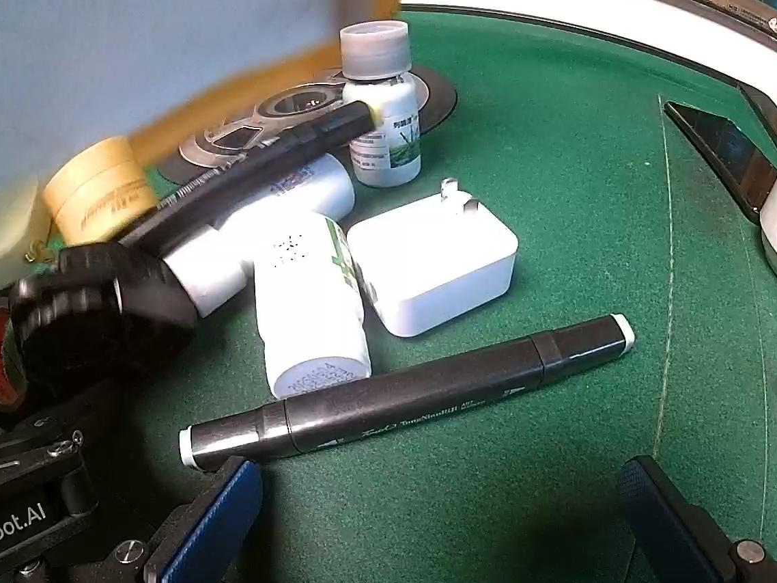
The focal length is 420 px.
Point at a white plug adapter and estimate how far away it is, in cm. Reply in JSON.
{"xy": [435, 268], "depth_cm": 12.2}
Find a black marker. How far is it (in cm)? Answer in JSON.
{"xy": [406, 389], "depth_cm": 11.2}
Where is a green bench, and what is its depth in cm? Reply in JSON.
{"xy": [572, 187], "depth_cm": 19.4}
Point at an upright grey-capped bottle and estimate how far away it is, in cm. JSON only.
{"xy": [380, 99], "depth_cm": 15.3}
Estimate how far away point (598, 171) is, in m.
0.20
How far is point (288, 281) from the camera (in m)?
0.11
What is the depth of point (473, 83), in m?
0.28
